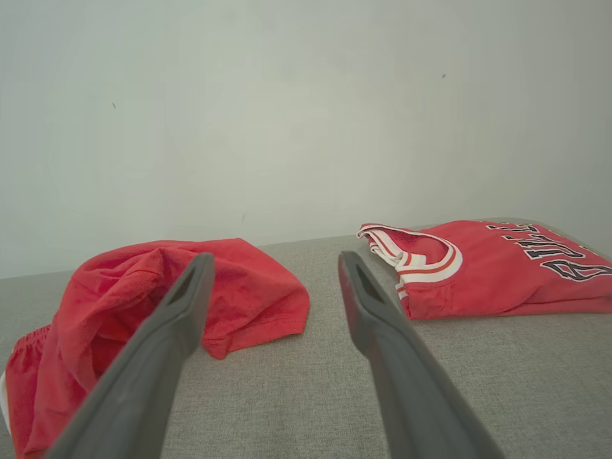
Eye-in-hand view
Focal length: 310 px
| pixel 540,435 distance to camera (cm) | 18 |
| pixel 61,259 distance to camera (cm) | 65 |
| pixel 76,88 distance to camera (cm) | 55 |
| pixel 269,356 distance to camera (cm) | 26 |
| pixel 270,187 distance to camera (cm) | 61 |
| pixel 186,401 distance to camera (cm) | 22 |
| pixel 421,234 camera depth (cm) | 37 |
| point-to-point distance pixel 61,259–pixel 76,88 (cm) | 36 |
